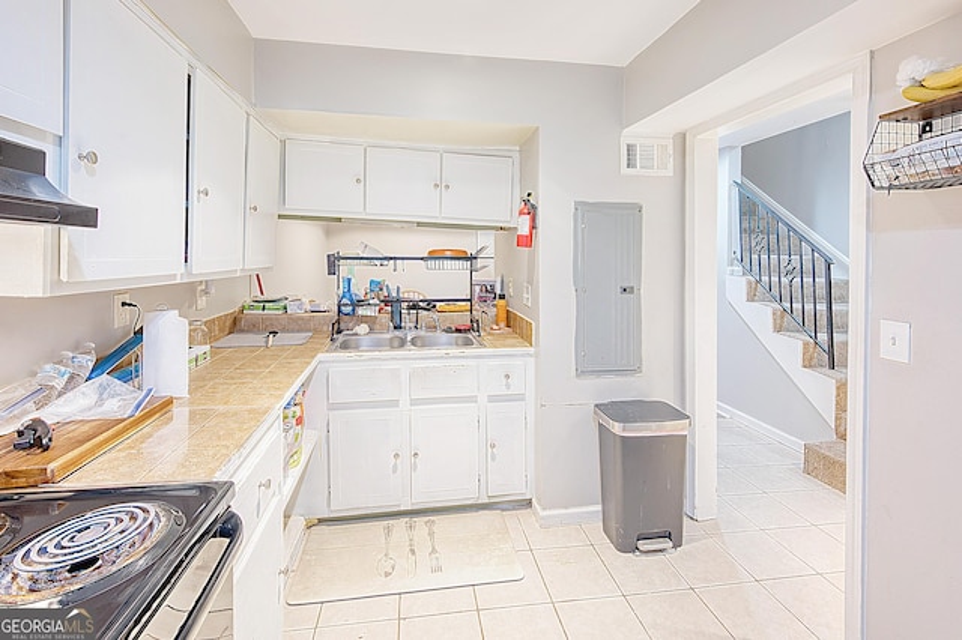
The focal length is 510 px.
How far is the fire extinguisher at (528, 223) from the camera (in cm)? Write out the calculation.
Edges: (528, 191), (525, 248)
Real size ≈ 31.2 cm
Apparent size = sqrt((528 - 525)^2 + (248 - 191)^2) = 57 px
Distance from the camera = focal length * real size / apparent size = 510 * 31.2 / 57 = 279.2 cm
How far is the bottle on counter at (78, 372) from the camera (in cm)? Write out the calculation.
Edges: (93, 343), (60, 394)
Real size ≈ 18.7 cm
Apparent size = sqrt((93 - 60)^2 + (394 - 343)^2) = 61 px
Distance from the camera = focal length * real size / apparent size = 510 * 18.7 / 61 = 156.3 cm
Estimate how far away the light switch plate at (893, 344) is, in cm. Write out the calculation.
Edges: (895, 321), (895, 362)
Real size ≈ 12.8 cm
Apparent size = 362 - 321 = 41 px
Distance from the camera = focal length * real size / apparent size = 510 * 12.8 / 41 = 159.2 cm
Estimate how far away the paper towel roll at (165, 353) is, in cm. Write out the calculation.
Edges: (165, 309), (165, 396)
Real size ≈ 29.8 cm
Apparent size = 396 - 309 = 87 px
Distance from the camera = focal length * real size / apparent size = 510 * 29.8 / 87 = 174.7 cm
